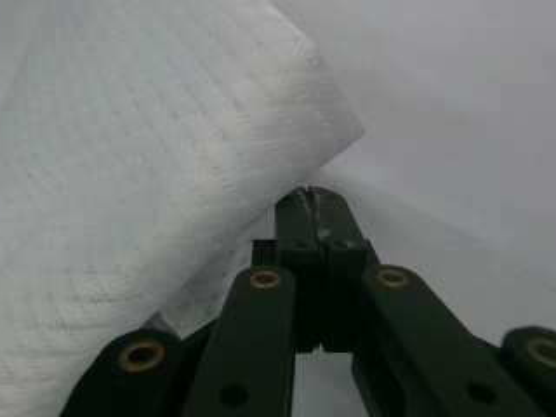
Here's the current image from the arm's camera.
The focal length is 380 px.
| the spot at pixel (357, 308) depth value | 80 millimeters |
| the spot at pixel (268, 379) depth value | 51 millimeters |
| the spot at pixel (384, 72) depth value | 141 millimeters |
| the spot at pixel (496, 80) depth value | 127 millimeters |
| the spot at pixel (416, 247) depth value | 112 millimeters |
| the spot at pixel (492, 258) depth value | 105 millimeters |
